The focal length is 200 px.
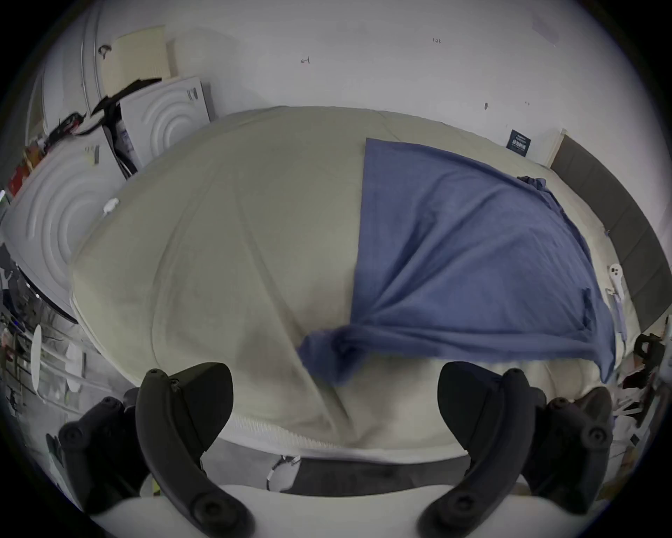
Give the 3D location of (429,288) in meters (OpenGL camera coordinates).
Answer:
(0.093, -0.018, -0.183)

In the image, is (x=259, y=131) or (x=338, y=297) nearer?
(x=338, y=297)

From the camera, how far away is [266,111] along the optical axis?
71.8 cm

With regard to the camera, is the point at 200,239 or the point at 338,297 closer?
the point at 338,297

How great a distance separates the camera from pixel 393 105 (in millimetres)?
775

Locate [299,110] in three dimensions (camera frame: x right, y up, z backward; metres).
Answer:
(-0.161, 0.694, -0.677)

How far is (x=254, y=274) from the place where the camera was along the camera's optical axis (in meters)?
0.196

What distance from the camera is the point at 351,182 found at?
29.0 cm

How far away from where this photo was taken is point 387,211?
0.817 feet

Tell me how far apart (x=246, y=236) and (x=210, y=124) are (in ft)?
3.170

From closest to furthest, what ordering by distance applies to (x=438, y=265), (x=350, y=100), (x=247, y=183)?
(x=438, y=265) → (x=247, y=183) → (x=350, y=100)

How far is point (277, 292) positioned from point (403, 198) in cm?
21.5

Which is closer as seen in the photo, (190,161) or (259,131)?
(190,161)

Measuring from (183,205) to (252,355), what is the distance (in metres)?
0.292

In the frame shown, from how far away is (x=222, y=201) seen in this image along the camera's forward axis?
26.6cm

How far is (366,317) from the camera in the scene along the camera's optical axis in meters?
0.170

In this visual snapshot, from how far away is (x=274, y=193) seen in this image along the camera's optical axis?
27.1 cm

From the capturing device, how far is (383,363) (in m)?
0.153

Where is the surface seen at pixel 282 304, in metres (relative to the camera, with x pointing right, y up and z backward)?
(-0.050, -0.033, -0.180)

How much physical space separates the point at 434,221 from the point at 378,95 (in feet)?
3.219

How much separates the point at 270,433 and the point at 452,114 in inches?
52.64

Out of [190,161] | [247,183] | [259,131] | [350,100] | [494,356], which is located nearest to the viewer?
[494,356]

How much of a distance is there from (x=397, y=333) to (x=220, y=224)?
25.2cm
